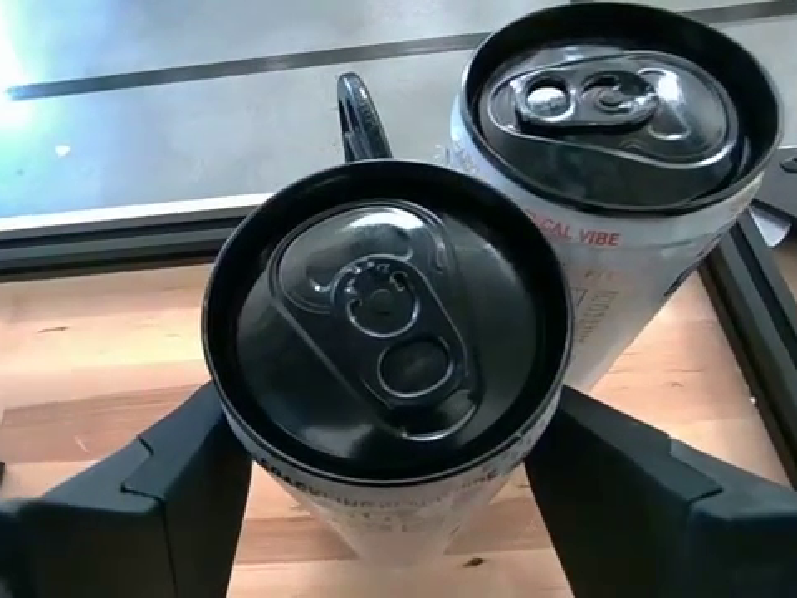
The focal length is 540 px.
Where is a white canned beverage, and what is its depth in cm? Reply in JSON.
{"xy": [615, 113], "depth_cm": 9.5}
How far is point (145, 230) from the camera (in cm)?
28.5
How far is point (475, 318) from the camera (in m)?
0.081
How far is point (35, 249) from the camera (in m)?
0.280
